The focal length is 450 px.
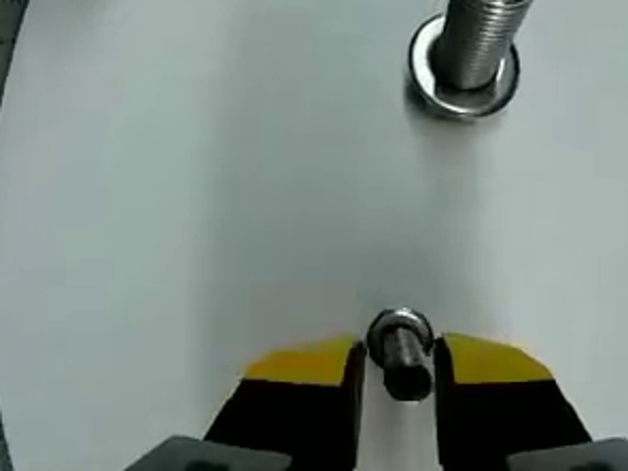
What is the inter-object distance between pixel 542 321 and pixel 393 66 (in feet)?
0.347

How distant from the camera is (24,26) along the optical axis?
18.1 centimetres

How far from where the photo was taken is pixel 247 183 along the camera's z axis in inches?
6.15

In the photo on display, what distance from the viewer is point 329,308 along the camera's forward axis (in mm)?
149

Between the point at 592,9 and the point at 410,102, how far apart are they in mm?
92

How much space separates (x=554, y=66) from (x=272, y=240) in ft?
0.403

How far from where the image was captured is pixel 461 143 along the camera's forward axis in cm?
14.6

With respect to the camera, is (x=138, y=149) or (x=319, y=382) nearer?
(x=319, y=382)

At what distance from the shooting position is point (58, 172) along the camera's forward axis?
0.169m

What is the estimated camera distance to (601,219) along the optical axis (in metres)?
0.136

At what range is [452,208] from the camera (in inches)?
5.71

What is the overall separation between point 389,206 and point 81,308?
5.03 inches

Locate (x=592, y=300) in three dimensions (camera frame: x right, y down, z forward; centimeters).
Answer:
(9.6, 2.7, 13.5)

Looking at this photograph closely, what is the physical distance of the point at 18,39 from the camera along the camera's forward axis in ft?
0.595

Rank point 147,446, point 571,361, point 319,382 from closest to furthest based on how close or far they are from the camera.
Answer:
point 319,382 < point 571,361 < point 147,446

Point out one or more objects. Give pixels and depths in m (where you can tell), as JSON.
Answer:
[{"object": "large stud", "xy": [480, 28], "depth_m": 0.096}, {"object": "small stud", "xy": [402, 355]}]

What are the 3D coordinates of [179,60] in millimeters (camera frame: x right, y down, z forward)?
(-56, -67, 164)

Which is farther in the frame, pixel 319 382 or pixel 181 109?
pixel 181 109
